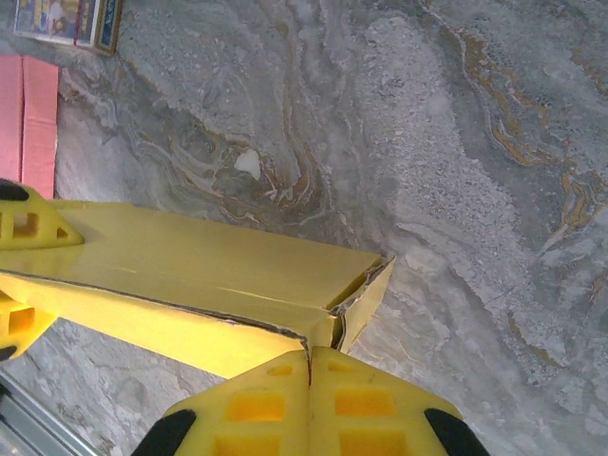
<question>How far must I translate sideways so my jaws align with the box at [77, 23]? In mm, please. Roughly is fine.</question>
<answer>172 mm left</answer>
<question>Along the gripper's pointing direction, how far is the fingertip plane from the box at [77, 23]? In mm, please. Roughly is fine.</question>
<answer>roughly 248 mm</answer>
<question>how far is the box at [77, 23] off the gripper line vertically in the hand cam
In mm, please. Roughly is fine.</question>
<answer>94 mm up</answer>
